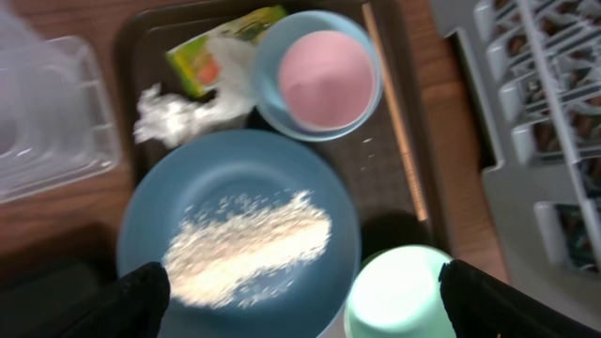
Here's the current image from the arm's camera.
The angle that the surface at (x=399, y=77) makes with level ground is 2 deg.
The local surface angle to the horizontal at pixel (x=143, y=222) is 66 deg.
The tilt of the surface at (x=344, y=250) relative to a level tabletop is 64 deg.
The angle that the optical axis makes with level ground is 85 deg.
